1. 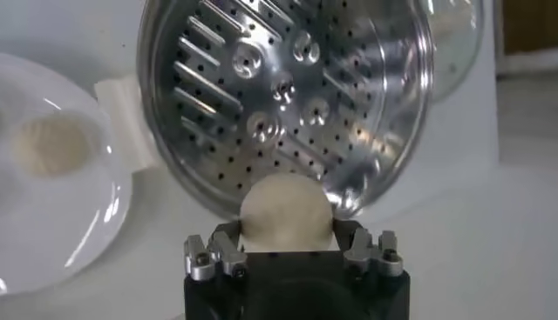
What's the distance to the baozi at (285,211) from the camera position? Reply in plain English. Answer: Roughly 23.4cm from the viewpoint.
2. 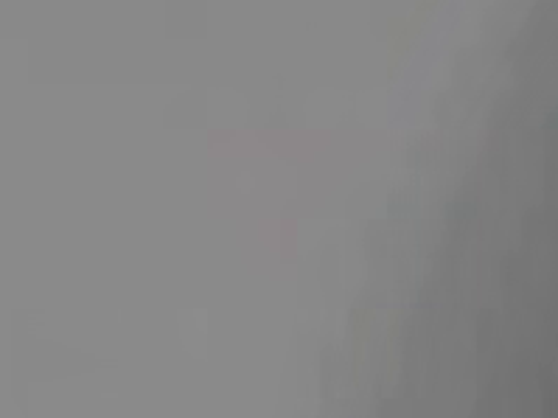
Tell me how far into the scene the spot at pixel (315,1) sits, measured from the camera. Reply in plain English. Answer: It's about 64.3cm away.
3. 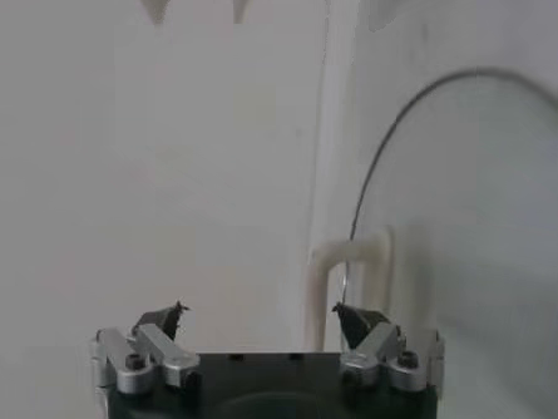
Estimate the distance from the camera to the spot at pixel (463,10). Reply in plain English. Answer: 26.5cm.
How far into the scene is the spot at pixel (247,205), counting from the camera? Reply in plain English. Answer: That's 56.8cm.
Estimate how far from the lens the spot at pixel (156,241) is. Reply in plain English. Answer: About 54.5cm.
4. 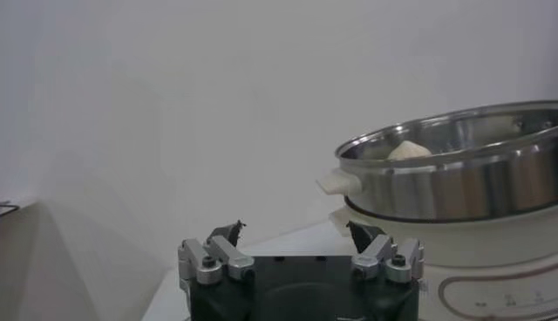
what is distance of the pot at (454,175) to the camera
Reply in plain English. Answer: It's roughly 27.2cm from the lens.
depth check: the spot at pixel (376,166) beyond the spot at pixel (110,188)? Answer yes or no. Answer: no
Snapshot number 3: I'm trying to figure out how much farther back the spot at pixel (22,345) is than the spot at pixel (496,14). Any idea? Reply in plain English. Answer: Depth difference is 27.5cm.
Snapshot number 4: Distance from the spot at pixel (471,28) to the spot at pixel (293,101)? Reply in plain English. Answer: Around 52.2cm, point to point.
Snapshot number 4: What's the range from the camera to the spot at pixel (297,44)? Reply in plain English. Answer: I'd say 65.7cm.
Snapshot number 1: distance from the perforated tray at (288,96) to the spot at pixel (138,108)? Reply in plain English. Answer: Just about 15.9cm.
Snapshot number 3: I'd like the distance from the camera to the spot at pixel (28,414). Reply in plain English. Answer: Roughly 50.9cm.
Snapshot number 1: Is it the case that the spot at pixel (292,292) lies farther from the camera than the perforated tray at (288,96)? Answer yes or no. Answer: no
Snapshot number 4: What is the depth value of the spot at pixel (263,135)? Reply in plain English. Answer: The depth is 67.1cm.
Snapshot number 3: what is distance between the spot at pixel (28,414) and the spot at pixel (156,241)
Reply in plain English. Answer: Straight line: 28.8cm.
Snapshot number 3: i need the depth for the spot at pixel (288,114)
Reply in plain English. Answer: That's 57.9cm.
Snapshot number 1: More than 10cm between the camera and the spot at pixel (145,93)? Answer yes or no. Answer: yes
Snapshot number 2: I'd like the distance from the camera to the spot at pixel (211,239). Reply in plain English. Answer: The depth is 60.8cm.
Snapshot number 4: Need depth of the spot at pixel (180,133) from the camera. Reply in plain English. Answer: I'd estimate 63.7cm.
